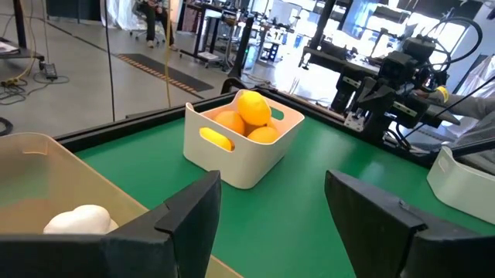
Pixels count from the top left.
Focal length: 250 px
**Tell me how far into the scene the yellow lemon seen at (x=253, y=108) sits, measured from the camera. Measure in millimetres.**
414 millimeters

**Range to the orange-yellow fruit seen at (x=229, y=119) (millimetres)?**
411 millimeters

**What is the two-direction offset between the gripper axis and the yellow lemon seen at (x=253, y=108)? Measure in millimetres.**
5 millimeters to the left, 35 millimeters down

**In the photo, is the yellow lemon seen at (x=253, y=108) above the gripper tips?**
Yes

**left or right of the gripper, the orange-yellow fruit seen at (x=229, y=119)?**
Left

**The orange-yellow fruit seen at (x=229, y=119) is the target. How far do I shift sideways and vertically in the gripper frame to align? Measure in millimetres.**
44 millimeters to the left, 51 millimeters down

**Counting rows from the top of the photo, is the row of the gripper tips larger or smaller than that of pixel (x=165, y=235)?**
Smaller

